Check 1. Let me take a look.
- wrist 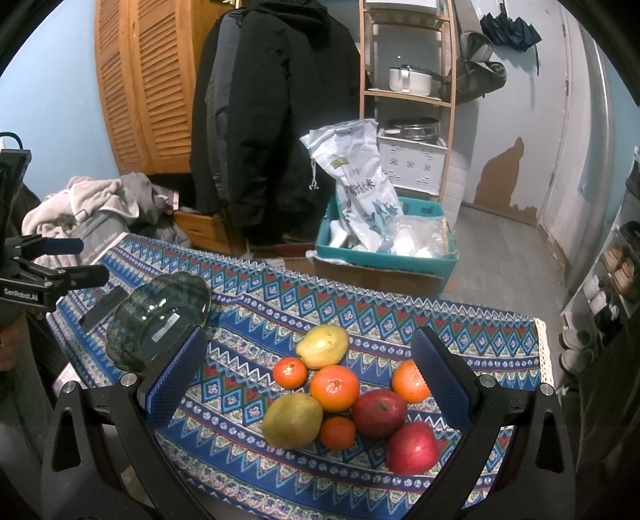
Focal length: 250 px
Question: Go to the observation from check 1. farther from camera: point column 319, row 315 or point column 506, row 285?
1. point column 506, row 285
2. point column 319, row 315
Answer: 1. point column 506, row 285

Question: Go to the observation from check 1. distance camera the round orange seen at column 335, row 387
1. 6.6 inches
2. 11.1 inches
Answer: 2. 11.1 inches

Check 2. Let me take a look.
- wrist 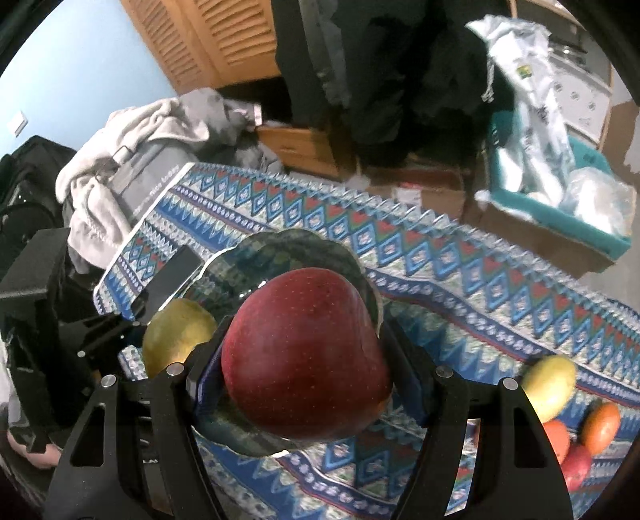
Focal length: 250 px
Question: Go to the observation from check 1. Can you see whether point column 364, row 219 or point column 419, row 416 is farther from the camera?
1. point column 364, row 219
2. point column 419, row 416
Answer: 1. point column 364, row 219

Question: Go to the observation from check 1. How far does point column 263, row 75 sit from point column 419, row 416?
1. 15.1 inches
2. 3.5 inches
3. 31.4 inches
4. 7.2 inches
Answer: 3. 31.4 inches

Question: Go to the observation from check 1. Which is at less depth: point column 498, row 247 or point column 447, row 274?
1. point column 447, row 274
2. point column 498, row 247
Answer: 1. point column 447, row 274

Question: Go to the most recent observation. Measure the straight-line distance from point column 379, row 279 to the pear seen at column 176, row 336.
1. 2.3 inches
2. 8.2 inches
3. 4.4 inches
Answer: 2. 8.2 inches

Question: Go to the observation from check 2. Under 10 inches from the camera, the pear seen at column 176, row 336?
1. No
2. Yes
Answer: 2. Yes

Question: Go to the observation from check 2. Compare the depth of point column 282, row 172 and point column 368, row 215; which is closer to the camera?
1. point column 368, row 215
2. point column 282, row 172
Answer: 1. point column 368, row 215

